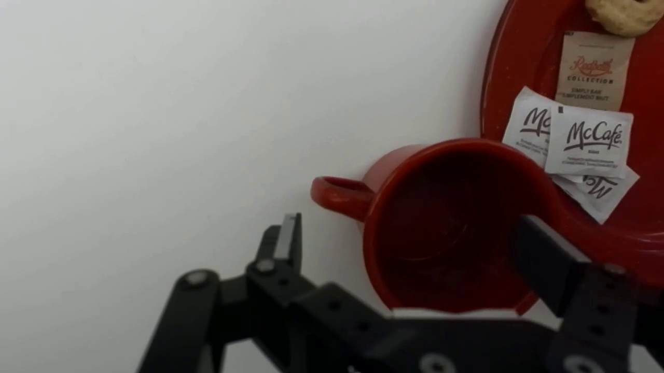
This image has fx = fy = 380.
**To drag a cursor across this photo from the handle to the tan packet located at (595, 52), which way would you move the mouse, left or right?**
Right

**Name the side of the tan packet located at (595, 52) where the handle is, left or right.**
Left

**If someone viewed this photo upside down, would the handle look higher than the tan packet located at (595, 52) to them?**
Yes

**Tapping the red cup on its left edge sends it which way, away from the centre or toward the centre of the image?**
Away from the centre

**After a top-bottom mirror of this image, would the red cup sit in the left or right half?**
Right

